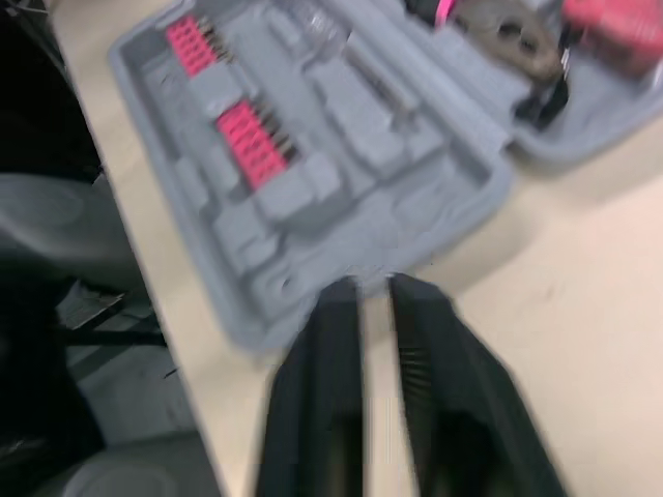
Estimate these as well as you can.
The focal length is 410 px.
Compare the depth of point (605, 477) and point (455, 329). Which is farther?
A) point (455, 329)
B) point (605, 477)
B) point (605, 477)
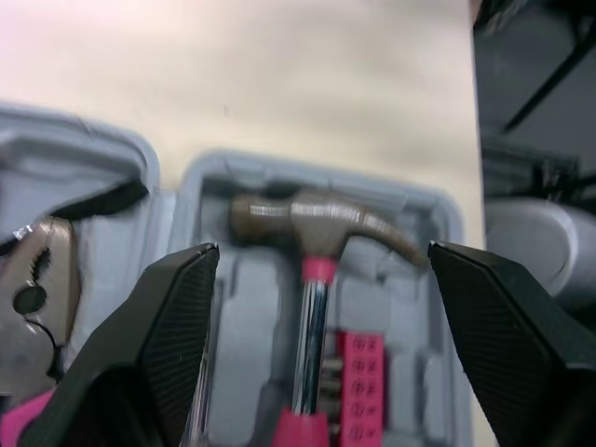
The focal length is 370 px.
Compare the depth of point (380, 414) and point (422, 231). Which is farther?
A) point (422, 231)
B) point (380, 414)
A) point (422, 231)
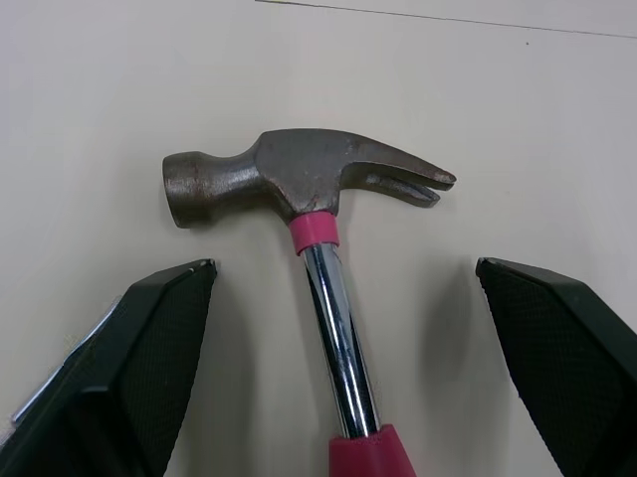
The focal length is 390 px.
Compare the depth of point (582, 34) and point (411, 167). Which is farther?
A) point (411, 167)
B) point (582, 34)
B) point (582, 34)
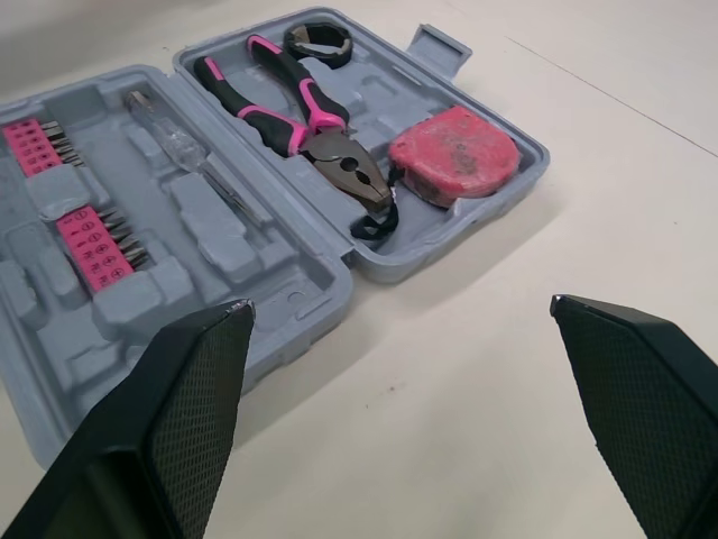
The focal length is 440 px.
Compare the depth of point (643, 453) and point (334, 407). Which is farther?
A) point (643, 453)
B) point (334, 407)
B) point (334, 407)
